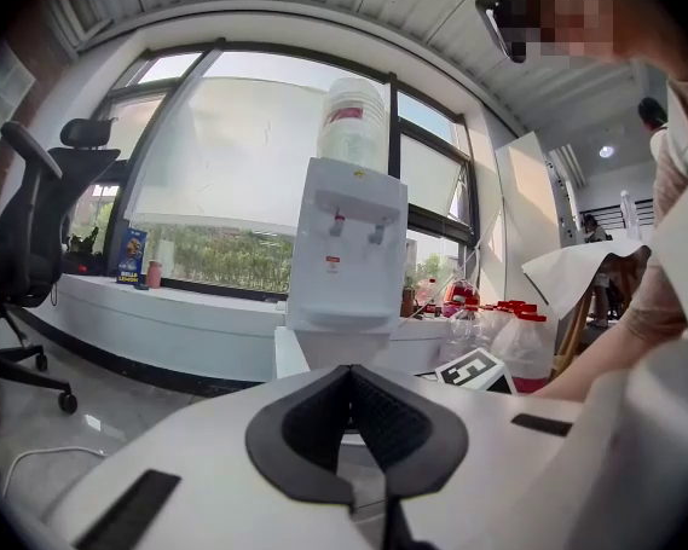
### How do pixel (x=224, y=374) and pixel (x=226, y=148) compare, which is closer to the camera?
Between pixel (x=224, y=374) and pixel (x=226, y=148), the one more in the foreground is pixel (x=224, y=374).

### How do pixel (x=295, y=333) and pixel (x=457, y=224) compare, which is closer to the camera?
Between pixel (x=295, y=333) and pixel (x=457, y=224), the one more in the foreground is pixel (x=295, y=333).

### How do pixel (x=328, y=293) and pixel (x=512, y=194) compare, which is closer to the camera?
Between pixel (x=328, y=293) and pixel (x=512, y=194), the one more in the foreground is pixel (x=328, y=293).

### In the actual world, pixel (x=344, y=245) is how far from pixel (x=457, y=224) (centimeters)?
A string stretched from pixel (x=344, y=245) to pixel (x=457, y=224) would measure 128.5 cm.

